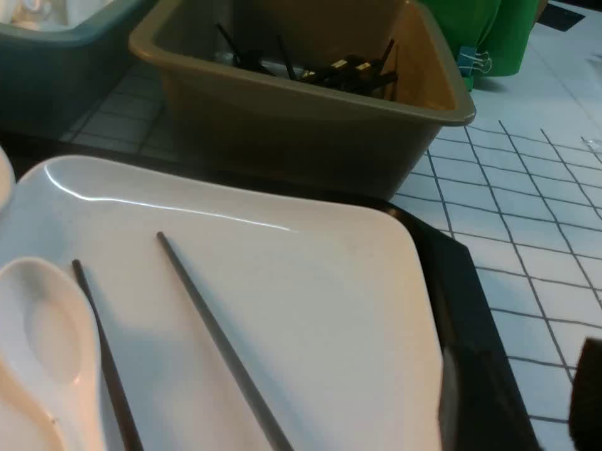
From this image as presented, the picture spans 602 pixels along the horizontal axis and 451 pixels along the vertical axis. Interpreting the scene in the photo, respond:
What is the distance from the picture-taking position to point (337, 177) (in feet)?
1.369

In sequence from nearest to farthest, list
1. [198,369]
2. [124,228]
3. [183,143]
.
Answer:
[198,369] < [124,228] < [183,143]

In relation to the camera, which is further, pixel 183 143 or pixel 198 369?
pixel 183 143

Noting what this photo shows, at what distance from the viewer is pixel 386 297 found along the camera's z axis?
12.68 inches

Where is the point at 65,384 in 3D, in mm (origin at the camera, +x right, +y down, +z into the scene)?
(-100, 68, 247)

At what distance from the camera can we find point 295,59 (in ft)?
2.001

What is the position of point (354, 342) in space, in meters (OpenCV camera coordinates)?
(0.028, 0.061, 0.292)

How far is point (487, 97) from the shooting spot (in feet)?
2.179

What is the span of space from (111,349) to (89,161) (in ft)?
0.428

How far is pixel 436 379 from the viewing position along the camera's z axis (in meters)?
0.275

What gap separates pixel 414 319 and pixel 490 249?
0.130m

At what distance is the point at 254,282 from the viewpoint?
317 millimetres

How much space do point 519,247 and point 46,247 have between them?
31.6 centimetres

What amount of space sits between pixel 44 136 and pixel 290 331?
0.806ft

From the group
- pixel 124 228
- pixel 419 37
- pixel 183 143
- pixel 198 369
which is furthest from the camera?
pixel 419 37

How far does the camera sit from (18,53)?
0.353m

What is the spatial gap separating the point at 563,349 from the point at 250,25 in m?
0.437

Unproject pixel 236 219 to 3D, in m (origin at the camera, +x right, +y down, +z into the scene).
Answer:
(-0.040, -0.004, 0.355)

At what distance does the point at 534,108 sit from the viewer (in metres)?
0.662

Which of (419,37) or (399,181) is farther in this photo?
(419,37)

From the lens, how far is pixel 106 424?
0.237 meters

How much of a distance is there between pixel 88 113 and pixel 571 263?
1.271 feet
